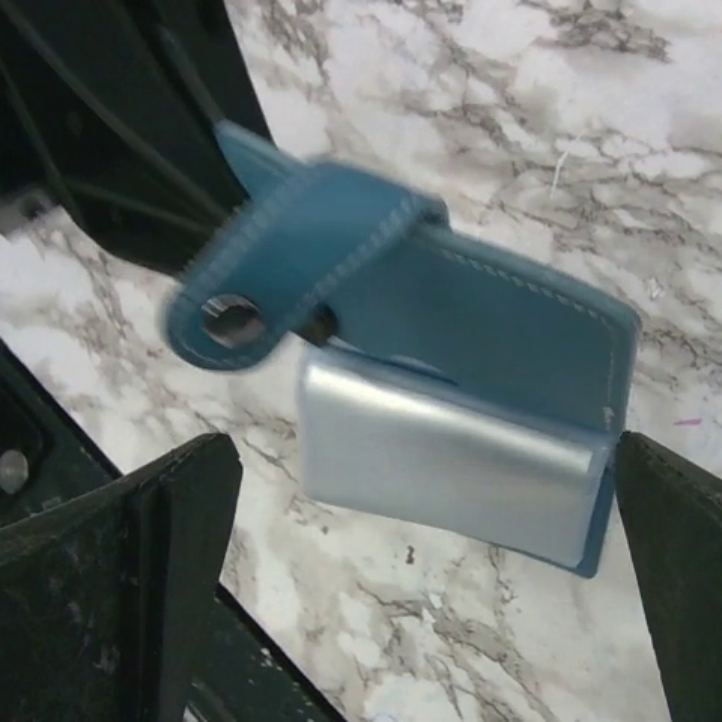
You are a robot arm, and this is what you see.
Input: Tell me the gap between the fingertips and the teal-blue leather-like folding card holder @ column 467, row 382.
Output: approximately 2.9 cm
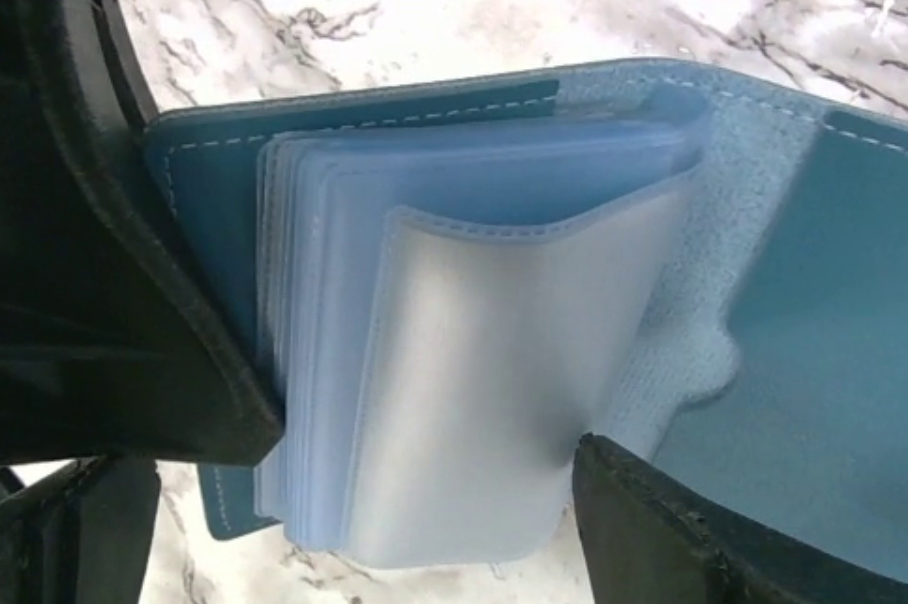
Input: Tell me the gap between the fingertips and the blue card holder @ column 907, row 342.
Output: approximately 9.2 cm
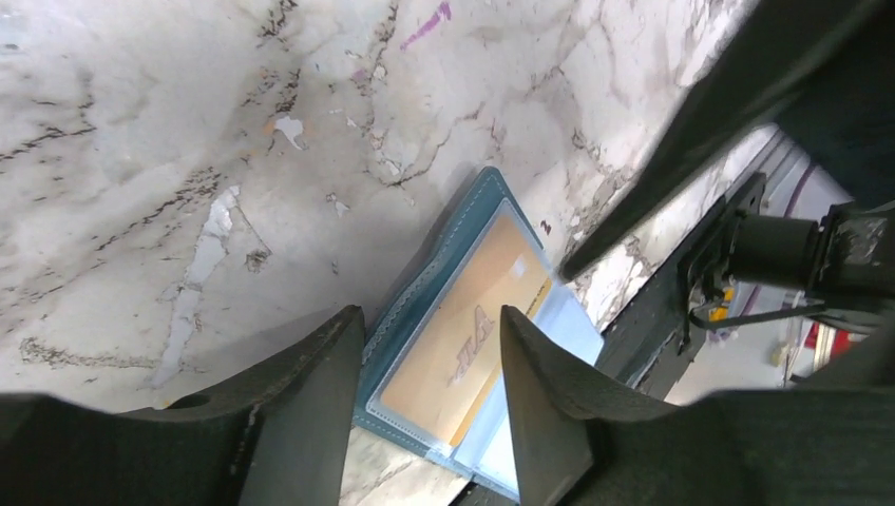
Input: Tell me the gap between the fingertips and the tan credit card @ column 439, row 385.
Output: approximately 4.1 cm
